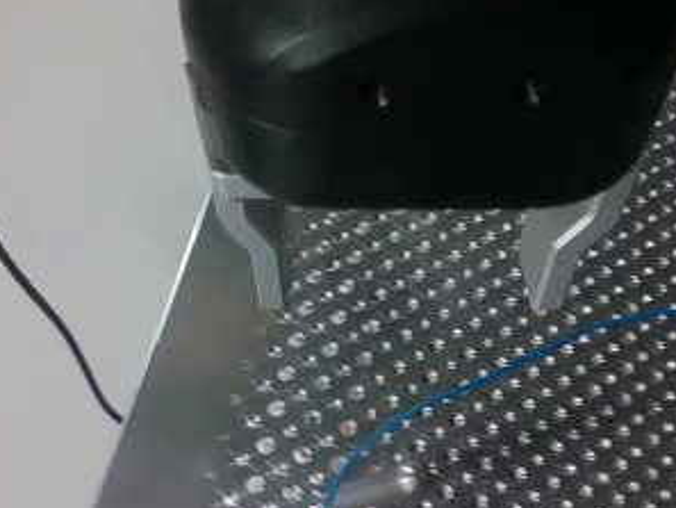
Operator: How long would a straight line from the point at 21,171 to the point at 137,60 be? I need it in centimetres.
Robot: 10 centimetres
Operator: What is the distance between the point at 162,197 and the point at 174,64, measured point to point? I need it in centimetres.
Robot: 9 centimetres
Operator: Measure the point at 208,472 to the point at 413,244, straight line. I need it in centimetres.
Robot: 18 centimetres
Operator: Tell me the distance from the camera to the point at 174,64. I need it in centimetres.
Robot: 44 centimetres
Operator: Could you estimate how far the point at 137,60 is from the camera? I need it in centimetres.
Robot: 44 centimetres
